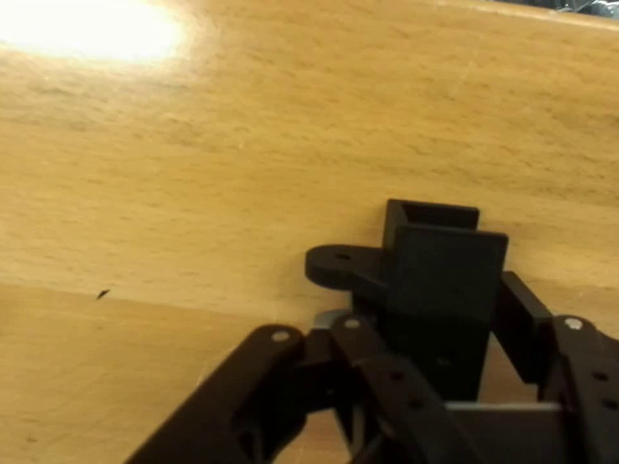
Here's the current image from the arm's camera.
pixel (568,274) distance from viewpoint: 16 centimetres.
farther of pixel (471,409) and pixel (576,85): Pixel (576,85).
larger camera distance pixel (147,114) or pixel (336,437): Pixel (336,437).
pixel (570,132) depth from viewpoint: 15 centimetres.
pixel (399,370) depth estimate: 10 centimetres.
Euclidean distance pixel (336,437) to pixel (568,274): 11 centimetres.
d(pixel (399,370), pixel (147,114)): 12 centimetres.
